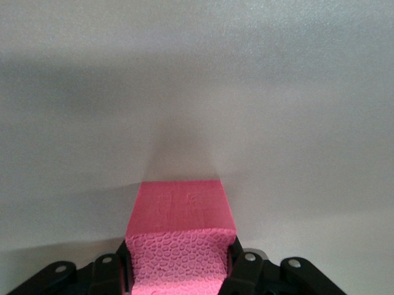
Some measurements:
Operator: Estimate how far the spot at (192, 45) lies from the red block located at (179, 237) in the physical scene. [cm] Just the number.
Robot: 10.8
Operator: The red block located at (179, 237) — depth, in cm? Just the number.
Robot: 12.2
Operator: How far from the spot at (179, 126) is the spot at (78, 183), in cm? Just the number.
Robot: 8.5
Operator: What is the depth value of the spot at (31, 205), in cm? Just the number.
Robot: 17.6
